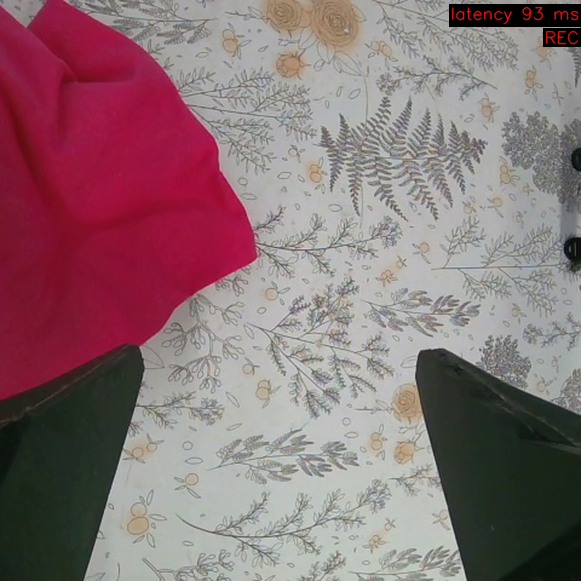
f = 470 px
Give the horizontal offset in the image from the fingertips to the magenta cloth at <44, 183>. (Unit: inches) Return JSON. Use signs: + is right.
{"right_in": -4.7}

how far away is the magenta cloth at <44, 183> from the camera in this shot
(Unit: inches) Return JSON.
{"answer_in": 9.3}

